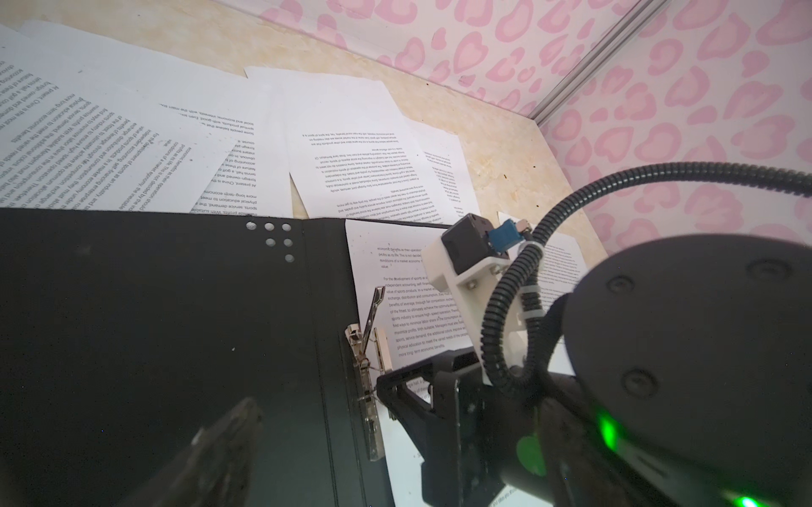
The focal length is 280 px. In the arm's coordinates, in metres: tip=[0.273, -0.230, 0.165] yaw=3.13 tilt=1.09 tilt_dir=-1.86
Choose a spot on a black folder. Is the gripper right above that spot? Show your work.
Black folder: at (162, 317)
Spot straight below the gripper: (292, 432)
Error right in the picture ≈ -0.102 m
Error up in the picture ≈ 0.065 m
Picture right, in the arm's axes = (cos(yaw), sin(yaw)) = (cos(3.13), sin(3.13)) = (-1.000, 0.012)
Picture up, in the arm's axes = (-sin(yaw), cos(yaw)) = (-0.012, -1.000)
Move = error right × picture right + error up × picture up = -0.102 × (-1.000, 0.012) + 0.065 × (-0.012, -1.000) = (0.101, -0.066) m
Goal = tip + move = (0.273, -0.230) + (0.101, -0.066) = (0.374, -0.296) m
Length of the move = √(0.101² + (-0.066)²) = 0.121 m
Lined up (within 0.02 m)? 0.121 ≥ 0.02, so no
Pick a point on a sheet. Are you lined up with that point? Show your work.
Sheet: at (362, 173)
Spot straight below the gripper: (292, 432)
Error right in the picture ≈ 0.036 m
Error up in the picture ≈ 0.261 m
Picture right, in the arm's axes = (cos(yaw), sin(yaw)) = (cos(3.13), sin(3.13)) = (-1.000, 0.012)
Picture up, in the arm's axes = (-sin(yaw), cos(yaw)) = (-0.012, -1.000)
Move = error right × picture right + error up × picture up = 0.036 × (-1.000, 0.012) + 0.261 × (-0.012, -1.000) = (-0.039, -0.261) m
Goal = tip + move = (0.273, -0.230) + (-0.039, -0.261) = (0.234, -0.491) m
Length of the move = √((-0.039)² + (-0.261)²) = 0.264 m
Lined up (within 0.02 m)? 0.264 ≥ 0.02, so no
